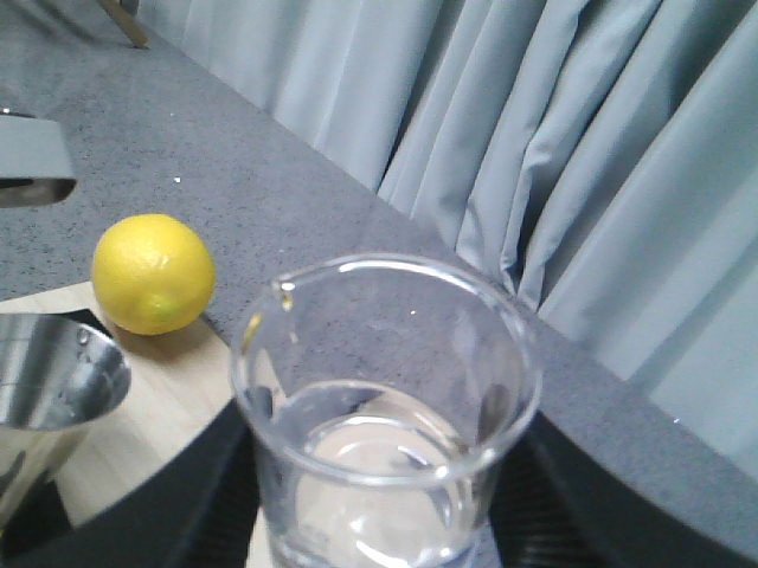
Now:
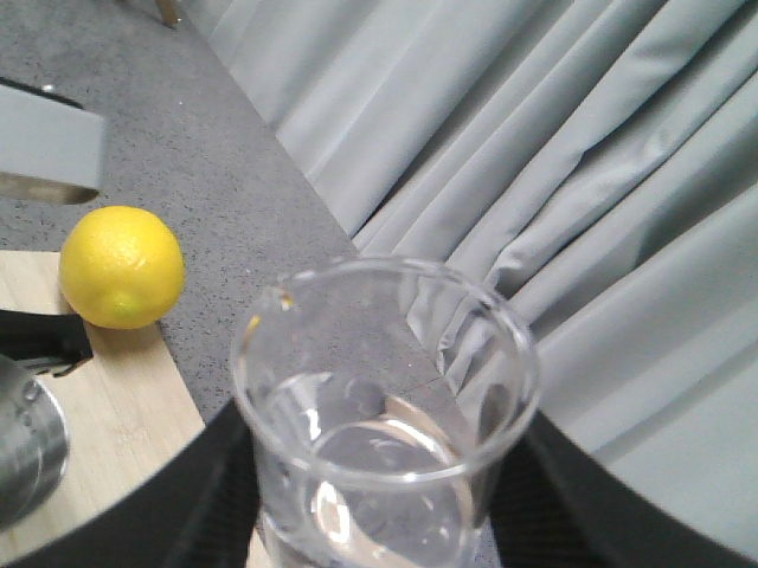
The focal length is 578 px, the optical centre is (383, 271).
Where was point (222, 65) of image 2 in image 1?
[202, 68]
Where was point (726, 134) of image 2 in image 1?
out of view
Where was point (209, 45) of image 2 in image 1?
[184, 53]
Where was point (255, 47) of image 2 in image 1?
[226, 38]
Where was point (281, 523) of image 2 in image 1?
moved
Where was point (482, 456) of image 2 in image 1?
moved
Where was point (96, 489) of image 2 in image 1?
hidden
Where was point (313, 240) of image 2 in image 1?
[338, 204]
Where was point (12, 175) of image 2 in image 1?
moved
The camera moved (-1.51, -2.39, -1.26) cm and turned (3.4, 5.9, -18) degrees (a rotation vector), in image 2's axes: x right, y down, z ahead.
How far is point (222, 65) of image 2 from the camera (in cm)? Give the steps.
Match in image 1: (202, 68)
Lens distortion: small
With the camera's turn undone = (202, 68) rotated by (-3.4, -5.9, 18) degrees = (208, 44)
Shift in y = 44 − 65 = -21 px
Pixels from centre = 44 − 271 = -227 px
Depth = (focal length × move down − pixels from centre × move ahead) / shift = (578 × (-2.39) − (-227) × (-1.26)) / (-21) = (-1381.42 − 286.02) / (-21) = -1667.44 / (-21) = 79.4 cm
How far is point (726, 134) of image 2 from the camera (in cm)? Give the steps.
Match in image 1: out of view, so can't triangulate
Estimated depth ≈ 46.6 cm
